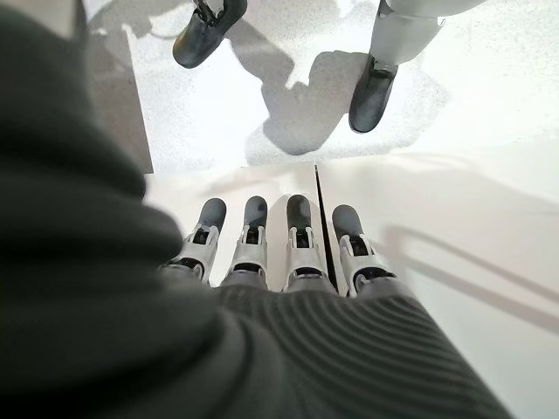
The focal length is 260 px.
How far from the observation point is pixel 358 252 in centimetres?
9.5

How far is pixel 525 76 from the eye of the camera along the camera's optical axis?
0.455 meters

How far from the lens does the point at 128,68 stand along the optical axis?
1.755 ft

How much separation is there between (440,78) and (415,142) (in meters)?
0.122

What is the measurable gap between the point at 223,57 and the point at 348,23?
0.239 meters

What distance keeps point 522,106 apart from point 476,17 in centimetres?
18.6

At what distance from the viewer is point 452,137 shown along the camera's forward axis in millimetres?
509

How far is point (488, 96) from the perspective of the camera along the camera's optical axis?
477 millimetres

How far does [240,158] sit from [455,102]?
0.434 meters

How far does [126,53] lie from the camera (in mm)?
527

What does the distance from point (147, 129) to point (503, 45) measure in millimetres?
710

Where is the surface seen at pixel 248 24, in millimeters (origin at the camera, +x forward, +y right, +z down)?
(483, -15, -351)

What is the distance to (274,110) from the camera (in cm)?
52.4

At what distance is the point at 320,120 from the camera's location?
0.518m

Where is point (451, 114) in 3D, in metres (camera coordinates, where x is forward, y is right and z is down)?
(0.497, 0.380, -0.188)

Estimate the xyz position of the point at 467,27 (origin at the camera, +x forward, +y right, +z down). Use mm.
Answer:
(450, 381, -331)

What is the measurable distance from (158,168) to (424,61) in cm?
57.8

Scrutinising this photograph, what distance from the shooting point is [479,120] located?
0.492m
